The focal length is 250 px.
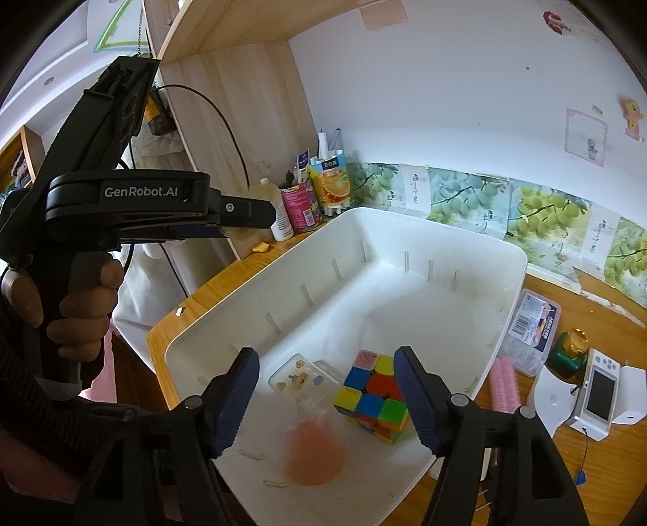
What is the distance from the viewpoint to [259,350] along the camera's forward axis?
0.295 metres

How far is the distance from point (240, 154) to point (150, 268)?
31.3 cm

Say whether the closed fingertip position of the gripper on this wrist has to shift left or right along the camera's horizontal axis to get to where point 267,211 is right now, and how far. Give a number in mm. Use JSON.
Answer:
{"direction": "left", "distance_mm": 40}

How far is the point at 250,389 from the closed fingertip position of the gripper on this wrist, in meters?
0.049

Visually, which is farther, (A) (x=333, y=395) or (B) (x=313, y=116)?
(B) (x=313, y=116)

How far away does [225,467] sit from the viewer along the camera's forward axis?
0.134 m

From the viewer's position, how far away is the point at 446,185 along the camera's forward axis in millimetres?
389

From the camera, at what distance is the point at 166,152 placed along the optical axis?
0.382 metres

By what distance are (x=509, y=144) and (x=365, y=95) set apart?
0.275m

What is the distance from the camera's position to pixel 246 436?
21.2 centimetres

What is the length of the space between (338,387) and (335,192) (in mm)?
391

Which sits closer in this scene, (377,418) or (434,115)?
(377,418)

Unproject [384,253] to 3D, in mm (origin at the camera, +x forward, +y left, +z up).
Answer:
(357, -84, 48)

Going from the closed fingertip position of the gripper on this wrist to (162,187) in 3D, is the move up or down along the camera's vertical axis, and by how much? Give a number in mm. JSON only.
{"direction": "up", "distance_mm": 76}

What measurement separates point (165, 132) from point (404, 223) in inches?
17.57

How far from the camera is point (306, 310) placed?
330 millimetres

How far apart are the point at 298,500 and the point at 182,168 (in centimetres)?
57.5

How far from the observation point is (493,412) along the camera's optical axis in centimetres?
6.6

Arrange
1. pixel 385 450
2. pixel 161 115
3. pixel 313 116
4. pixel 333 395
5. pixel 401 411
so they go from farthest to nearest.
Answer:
pixel 313 116 > pixel 161 115 > pixel 333 395 > pixel 385 450 > pixel 401 411

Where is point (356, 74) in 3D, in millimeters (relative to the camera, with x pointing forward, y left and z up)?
(345, -55, 401)

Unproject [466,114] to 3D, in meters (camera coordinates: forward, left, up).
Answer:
(0.276, -0.217, 0.268)

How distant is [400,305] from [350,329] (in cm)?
7.0

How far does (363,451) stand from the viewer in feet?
0.593

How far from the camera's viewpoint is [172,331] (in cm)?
38.1

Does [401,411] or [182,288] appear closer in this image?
[401,411]

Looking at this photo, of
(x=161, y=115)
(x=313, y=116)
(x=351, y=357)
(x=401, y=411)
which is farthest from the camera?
(x=313, y=116)

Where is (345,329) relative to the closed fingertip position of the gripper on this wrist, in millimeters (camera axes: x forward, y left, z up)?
(165, -20, -15)
